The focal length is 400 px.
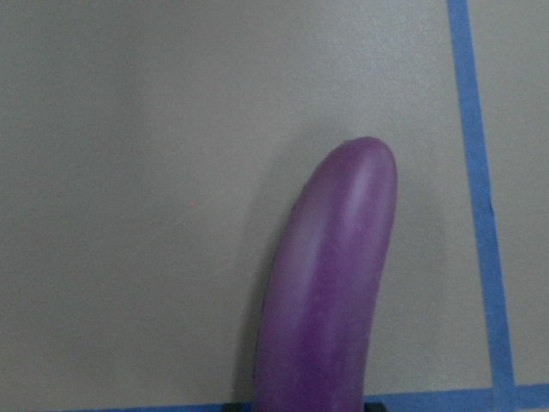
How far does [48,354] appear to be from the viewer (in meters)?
0.17

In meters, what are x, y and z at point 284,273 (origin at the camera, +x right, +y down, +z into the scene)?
(0.003, 0.023, 0.141)

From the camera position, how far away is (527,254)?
6.93 inches

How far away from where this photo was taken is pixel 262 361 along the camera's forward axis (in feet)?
0.46

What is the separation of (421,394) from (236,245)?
0.331 ft

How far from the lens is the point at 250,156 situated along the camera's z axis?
0.18m

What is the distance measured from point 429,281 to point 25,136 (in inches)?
7.42

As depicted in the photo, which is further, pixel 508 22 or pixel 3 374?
pixel 508 22

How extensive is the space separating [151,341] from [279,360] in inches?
2.45

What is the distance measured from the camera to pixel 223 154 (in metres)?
0.18

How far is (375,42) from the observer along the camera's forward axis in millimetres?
185

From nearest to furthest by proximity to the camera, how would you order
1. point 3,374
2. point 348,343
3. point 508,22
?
point 348,343, point 3,374, point 508,22

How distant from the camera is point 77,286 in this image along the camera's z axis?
168 mm

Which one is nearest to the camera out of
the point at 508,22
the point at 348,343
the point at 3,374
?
the point at 348,343

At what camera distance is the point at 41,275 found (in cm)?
16.9

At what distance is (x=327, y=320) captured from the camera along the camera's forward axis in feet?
0.44

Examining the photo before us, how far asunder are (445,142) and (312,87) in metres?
0.07

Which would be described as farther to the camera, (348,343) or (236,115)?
(236,115)

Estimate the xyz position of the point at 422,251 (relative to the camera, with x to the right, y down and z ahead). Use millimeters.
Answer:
(65, 19, 175)

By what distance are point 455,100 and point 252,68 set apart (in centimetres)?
9.5

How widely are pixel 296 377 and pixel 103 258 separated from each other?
95 millimetres

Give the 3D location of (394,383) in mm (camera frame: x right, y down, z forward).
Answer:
(50, 74, 168)

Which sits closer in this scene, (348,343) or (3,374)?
(348,343)
